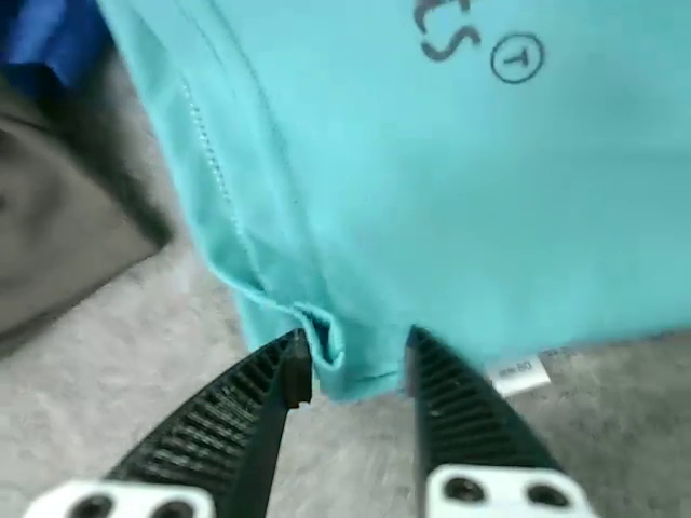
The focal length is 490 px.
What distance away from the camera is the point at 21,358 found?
165mm

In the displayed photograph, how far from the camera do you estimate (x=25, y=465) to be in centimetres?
17.6

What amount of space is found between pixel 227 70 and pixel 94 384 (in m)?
0.111

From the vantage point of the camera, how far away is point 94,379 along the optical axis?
164mm

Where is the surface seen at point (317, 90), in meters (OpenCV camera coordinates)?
(-0.004, -0.042, 0.125)

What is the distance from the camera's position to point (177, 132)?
12.5cm

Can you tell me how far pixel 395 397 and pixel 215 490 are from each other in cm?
8.4

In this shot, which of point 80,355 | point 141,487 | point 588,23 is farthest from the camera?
point 80,355

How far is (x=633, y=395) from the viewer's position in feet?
0.473

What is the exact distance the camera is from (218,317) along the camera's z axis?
0.152 metres

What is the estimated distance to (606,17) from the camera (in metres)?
0.113

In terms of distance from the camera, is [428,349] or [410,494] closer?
[428,349]

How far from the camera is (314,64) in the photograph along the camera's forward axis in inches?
4.87

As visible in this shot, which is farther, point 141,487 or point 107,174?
point 107,174

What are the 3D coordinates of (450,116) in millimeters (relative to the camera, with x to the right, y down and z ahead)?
(28, -34, 120)

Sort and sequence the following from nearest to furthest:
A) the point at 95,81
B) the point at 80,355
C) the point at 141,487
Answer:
the point at 141,487 < the point at 95,81 < the point at 80,355

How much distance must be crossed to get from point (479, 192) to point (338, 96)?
0.043 metres

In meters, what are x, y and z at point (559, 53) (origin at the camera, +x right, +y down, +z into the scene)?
(0.052, -0.047, 0.114)

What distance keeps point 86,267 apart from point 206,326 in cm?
3.9

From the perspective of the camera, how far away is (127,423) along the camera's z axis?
16.6 cm

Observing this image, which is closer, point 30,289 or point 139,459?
point 139,459
